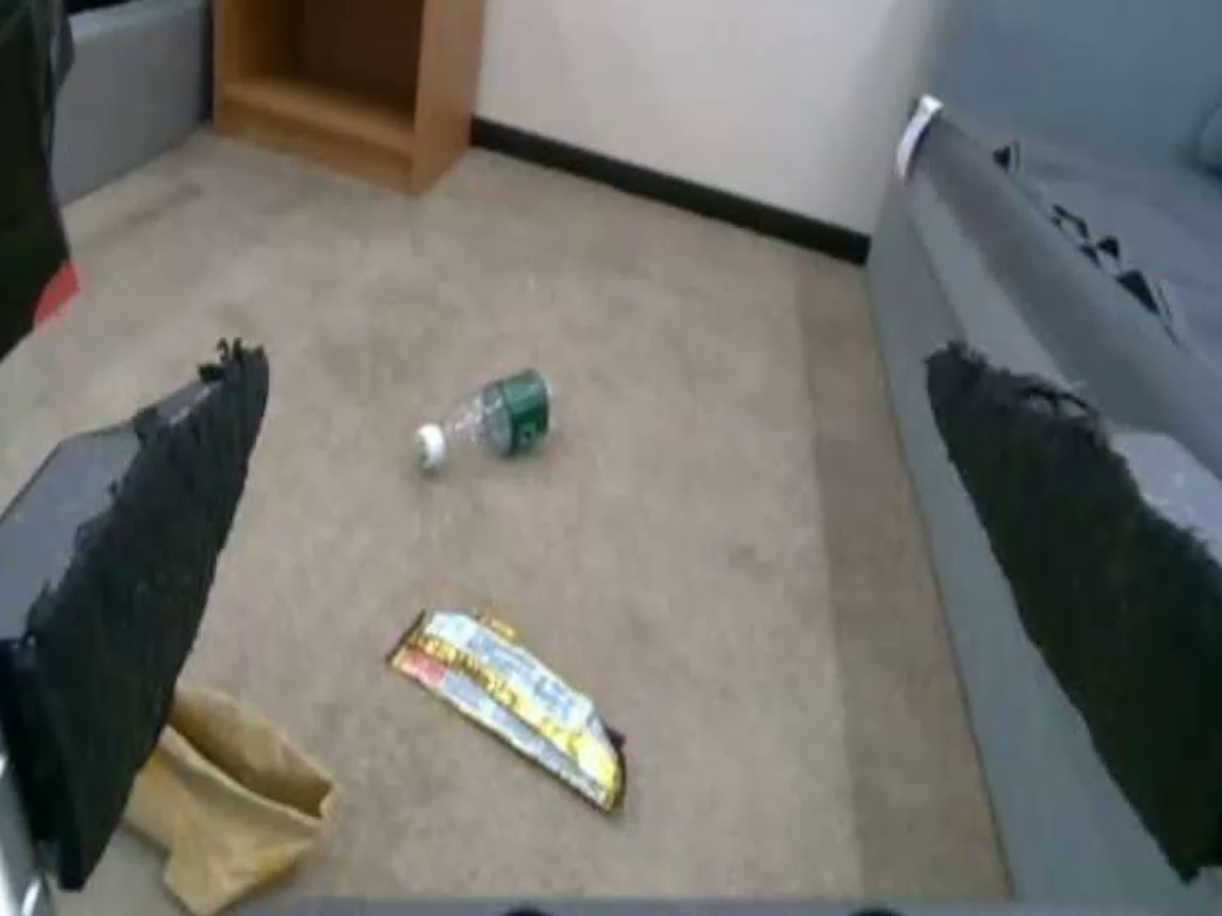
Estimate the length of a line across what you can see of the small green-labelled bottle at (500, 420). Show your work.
Real span ≈ 15.5 cm
Edges: (417, 452), (550, 402)
Span in the image = √((550 - 417)² + (452 - 402)²) = 142 px
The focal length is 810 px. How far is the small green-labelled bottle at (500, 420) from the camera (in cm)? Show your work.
Depth = focal length · real span / span in the image = 810 · 15.5 / 142 = 88.4 cm
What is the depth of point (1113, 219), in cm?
75.9
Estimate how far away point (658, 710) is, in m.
0.675
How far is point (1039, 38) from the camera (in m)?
1.280
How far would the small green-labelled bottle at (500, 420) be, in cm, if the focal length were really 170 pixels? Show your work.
Depth = focal length · real span / span in the image = 170 · 15.5 / 142 = 18.6 cm
